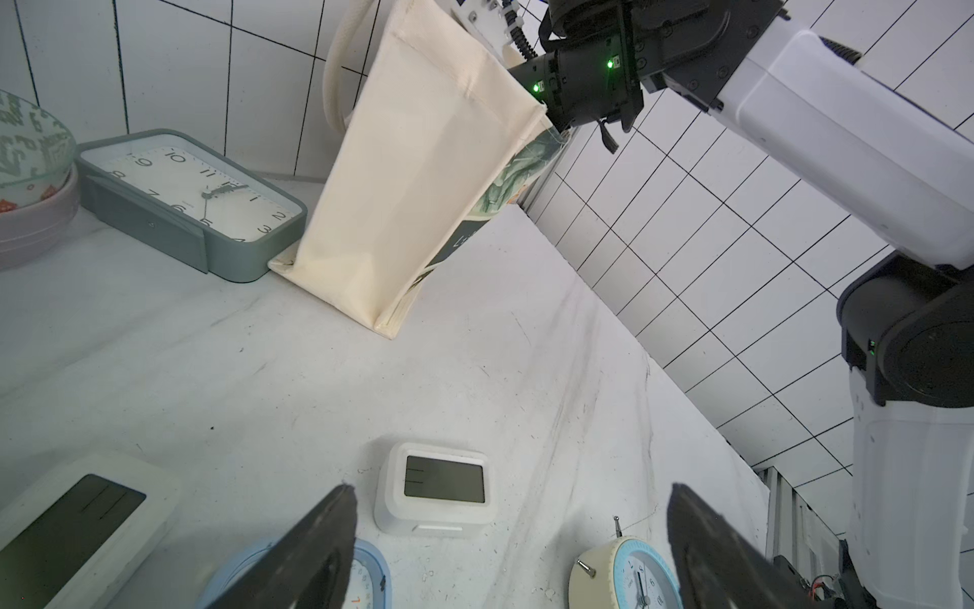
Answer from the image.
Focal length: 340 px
Robot, is the square clock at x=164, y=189 under 0.5 m from your finger tips? Answer: Yes
